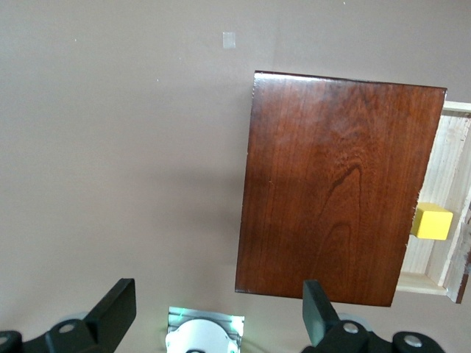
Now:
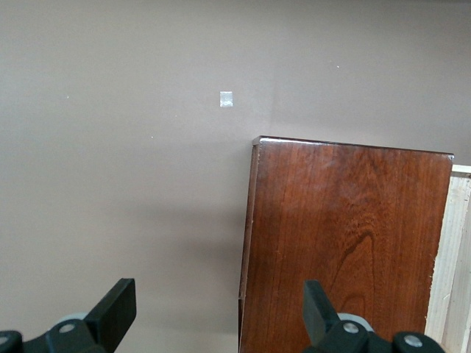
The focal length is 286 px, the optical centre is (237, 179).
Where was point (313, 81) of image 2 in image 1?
[317, 19]
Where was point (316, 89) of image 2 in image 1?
[321, 28]
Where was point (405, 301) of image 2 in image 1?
[388, 230]
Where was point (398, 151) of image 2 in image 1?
[390, 86]
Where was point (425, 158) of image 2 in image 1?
[418, 93]
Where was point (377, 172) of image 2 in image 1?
[368, 107]
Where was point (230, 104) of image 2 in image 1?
[233, 45]
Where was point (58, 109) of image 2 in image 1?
[67, 53]
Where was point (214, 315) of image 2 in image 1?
[219, 249]
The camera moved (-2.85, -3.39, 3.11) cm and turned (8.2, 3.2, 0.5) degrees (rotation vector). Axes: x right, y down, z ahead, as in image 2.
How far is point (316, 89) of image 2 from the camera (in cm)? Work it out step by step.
Match in image 1: (321, 28)
Lens distortion: small
Corrected for the turn = (321, 28) rotated by (-8.2, -3.2, -0.5) degrees = (298, 78)
Parallax in x = 298 − 316 = -18 px
Pixels from centre = 298 − 237 = 61 px
Depth = (focal length × move right − pixels from centre × move ahead) / parallax = (286 × (-2.85) − 61 × 3.11) / (-18) = (-815.1 − 189.71) / (-18) = -1004.81 / (-18) = 55.8 cm
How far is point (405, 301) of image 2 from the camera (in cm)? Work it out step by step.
Match in image 1: (388, 230)
Lens distortion: small
Corrected for the turn = (388, 230) rotated by (-8.2, -3.2, -0.5) degrees = (374, 270)
Parallax in x = 374 − 405 = -31 px
Pixels from centre = 374 − 237 = 137 px
Depth = (focal length × move right − pixels from centre × move ahead) / parallax = (286 × (-2.85) − 137 × 3.11) / (-31) = (-815.1 − 426.07) / (-31) = -1241.17 / (-31) = 40.0 cm
